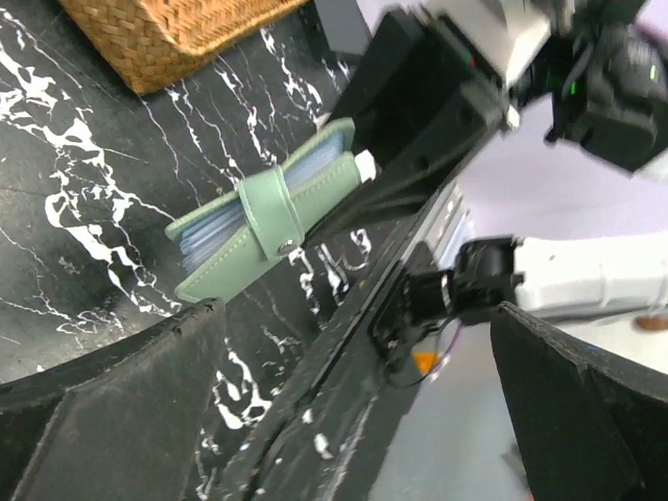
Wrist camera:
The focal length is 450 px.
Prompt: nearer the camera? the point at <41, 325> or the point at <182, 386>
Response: point at <182, 386>

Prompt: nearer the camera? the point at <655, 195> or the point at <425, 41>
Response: point at <425, 41>

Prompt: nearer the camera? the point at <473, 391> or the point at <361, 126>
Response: point at <361, 126>

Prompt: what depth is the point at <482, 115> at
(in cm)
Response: 20.0

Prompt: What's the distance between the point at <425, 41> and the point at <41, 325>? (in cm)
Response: 25.5

